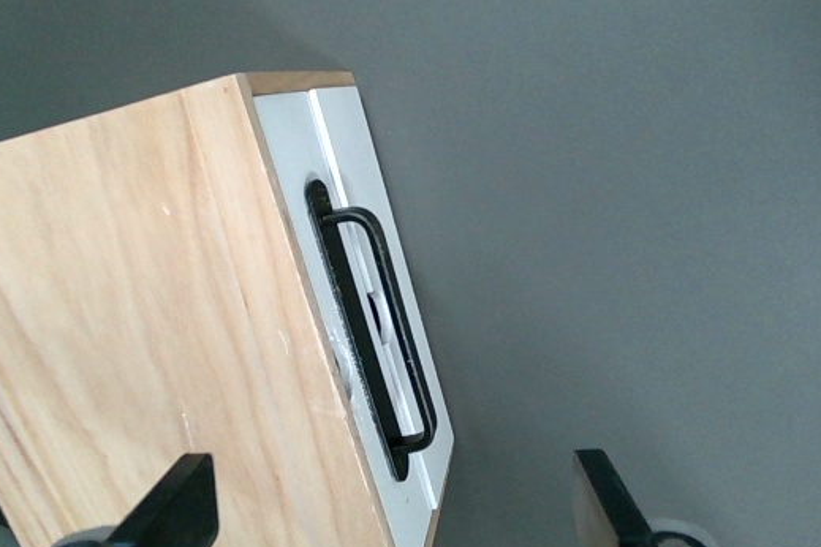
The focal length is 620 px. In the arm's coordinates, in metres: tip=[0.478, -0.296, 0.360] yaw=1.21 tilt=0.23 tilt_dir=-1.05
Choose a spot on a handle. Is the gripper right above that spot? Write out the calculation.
Handle: at (404, 326)
Going straight down, the gripper lands at: (487, 218)
Gap right in the picture ≈ -0.041 m
Gap up in the picture ≈ -0.038 m
Picture right, in the arm's axes = (cos(yaw), sin(yaw)) = (cos(1.21), sin(1.21)) = (0.353, 0.936)
Picture up, in the arm's axes = (-sin(yaw), cos(yaw)) = (-0.936, 0.353)
Move = gap right × picture right + gap up × picture up = -0.041 × (0.353, 0.936) + (-0.038) × (-0.936, 0.353) = (0.021, -0.052) m
Target = tip + move = (0.478, -0.296) + (0.021, -0.052) = (0.499, -0.348) m
Length of the move = √(0.021² + (-0.052)²) = 0.056 m
Lined up (within 0.02 m)? 0.056 ≥ 0.02, so no
